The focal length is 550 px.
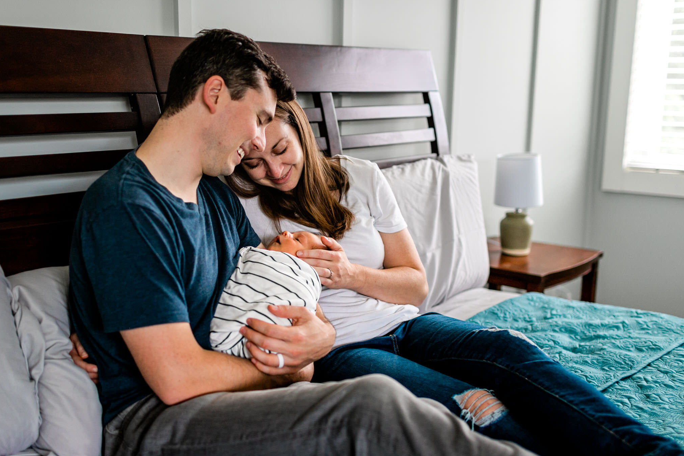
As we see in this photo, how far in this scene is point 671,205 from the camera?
310 centimetres

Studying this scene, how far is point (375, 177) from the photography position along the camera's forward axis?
163cm

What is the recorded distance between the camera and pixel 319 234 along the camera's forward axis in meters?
1.52

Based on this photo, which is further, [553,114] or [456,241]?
[553,114]

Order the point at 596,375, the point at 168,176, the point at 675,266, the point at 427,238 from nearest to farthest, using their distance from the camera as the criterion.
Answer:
the point at 168,176, the point at 596,375, the point at 427,238, the point at 675,266

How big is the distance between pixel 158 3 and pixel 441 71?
1.34 meters

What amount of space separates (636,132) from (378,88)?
1900 mm

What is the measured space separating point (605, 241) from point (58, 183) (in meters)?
3.09

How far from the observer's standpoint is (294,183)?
1.52m

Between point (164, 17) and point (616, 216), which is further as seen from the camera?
point (616, 216)

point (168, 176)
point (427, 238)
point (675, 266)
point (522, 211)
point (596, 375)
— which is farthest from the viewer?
point (675, 266)

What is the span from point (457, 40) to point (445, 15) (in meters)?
0.12

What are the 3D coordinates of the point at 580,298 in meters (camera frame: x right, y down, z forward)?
(1.23, 0.36, 2.86)

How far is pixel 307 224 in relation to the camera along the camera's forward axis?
5.00 ft

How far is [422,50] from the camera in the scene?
7.66 feet

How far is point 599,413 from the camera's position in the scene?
1.04 meters

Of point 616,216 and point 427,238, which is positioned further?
point 616,216

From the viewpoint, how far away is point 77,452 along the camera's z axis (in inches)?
40.8

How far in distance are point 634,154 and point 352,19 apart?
203 cm

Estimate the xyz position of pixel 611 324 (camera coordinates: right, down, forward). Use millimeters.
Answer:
(853, 306, 1753)

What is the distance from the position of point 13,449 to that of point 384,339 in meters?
0.84

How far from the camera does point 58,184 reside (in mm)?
1401

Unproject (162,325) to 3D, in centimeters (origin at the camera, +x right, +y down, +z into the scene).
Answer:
(-31, 17, 97)
